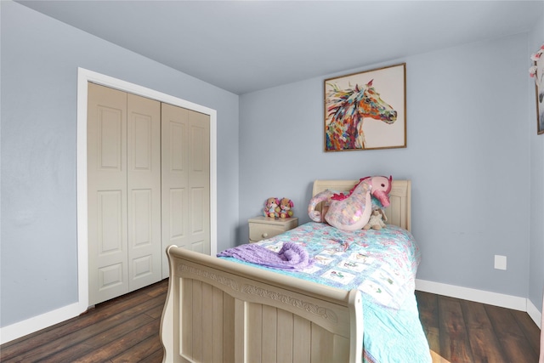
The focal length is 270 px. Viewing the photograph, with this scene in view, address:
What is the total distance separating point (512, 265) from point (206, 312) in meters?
2.50

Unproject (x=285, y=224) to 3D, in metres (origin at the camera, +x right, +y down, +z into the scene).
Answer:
(0.15, 0.48, 3.02)

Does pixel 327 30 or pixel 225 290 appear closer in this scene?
pixel 225 290

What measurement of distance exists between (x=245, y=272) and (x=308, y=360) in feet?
1.32

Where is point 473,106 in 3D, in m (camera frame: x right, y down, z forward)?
(1.78, -0.66, 2.38)

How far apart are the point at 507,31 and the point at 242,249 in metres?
2.72

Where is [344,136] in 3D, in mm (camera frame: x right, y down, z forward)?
(804, -498, 2984)

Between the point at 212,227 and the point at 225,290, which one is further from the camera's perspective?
the point at 212,227

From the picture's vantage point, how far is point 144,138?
270 centimetres

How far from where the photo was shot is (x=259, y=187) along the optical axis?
3666 millimetres

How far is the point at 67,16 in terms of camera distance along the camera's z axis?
6.62 ft

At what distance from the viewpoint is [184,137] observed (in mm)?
3086

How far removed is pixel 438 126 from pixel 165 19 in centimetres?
252

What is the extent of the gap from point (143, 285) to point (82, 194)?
1.11m

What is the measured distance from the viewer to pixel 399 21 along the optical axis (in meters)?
2.07

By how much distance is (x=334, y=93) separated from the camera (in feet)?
9.99

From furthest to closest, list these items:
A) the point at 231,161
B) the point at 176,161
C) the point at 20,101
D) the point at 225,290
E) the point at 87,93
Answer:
the point at 231,161, the point at 176,161, the point at 87,93, the point at 20,101, the point at 225,290

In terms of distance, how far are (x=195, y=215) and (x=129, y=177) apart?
36.4 inches

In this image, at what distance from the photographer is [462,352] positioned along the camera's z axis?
1687mm

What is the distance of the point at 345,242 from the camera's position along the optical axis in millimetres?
1980

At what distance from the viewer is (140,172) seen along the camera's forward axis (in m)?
2.67

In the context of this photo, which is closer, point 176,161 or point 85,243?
point 85,243

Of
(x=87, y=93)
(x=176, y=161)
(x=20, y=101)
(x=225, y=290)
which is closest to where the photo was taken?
(x=225, y=290)
